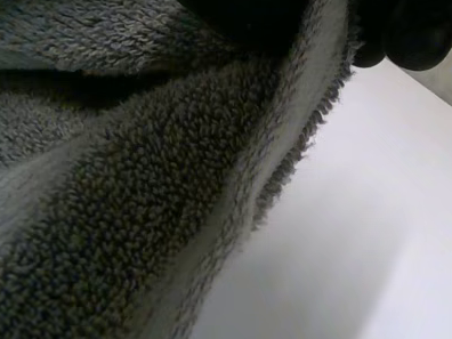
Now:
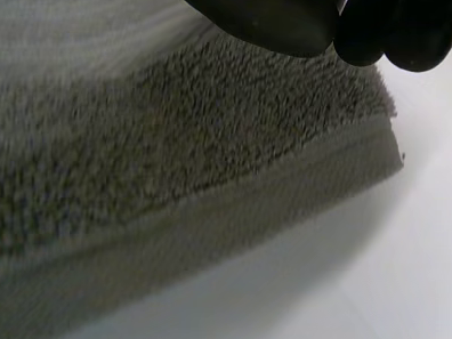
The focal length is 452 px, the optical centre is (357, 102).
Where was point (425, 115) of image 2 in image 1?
[380, 265]
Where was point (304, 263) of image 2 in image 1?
out of view
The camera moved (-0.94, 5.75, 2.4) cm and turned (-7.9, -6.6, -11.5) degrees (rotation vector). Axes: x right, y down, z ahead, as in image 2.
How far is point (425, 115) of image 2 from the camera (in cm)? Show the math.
In image 1: (380, 265)
Lens distortion: small
Without the rotation = (380, 265) rotated by (7.9, 6.6, 11.5) degrees = (404, 205)
Disparity in y = 205 − 115 = 90 px
Pixels from centre = 205 − 102 = 103 px
Depth = (focal length × move down − pixels from centre × move ahead) / disparity = (452 × 5.75 − 103 × 2.4) / 90 = (2599 − 247.2) / 90 = 2351.8 / 90 = 26.1 cm
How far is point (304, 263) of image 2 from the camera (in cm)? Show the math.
In image 1: out of view, so can't triangulate
Depth ≈ 14.9 cm
